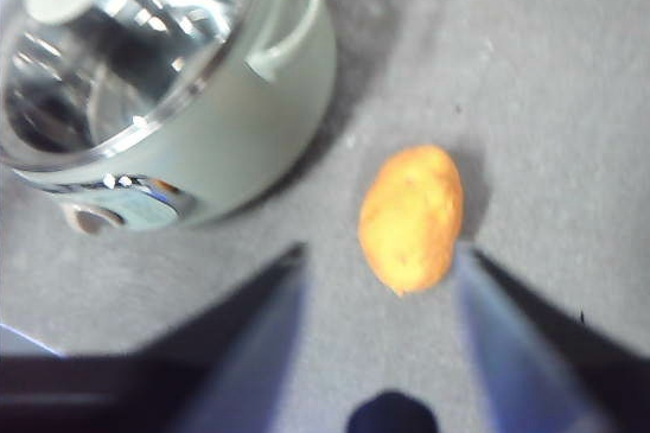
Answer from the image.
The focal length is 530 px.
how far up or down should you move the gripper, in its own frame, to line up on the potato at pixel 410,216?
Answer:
Down by 3.1 in
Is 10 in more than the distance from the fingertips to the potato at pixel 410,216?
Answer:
Yes
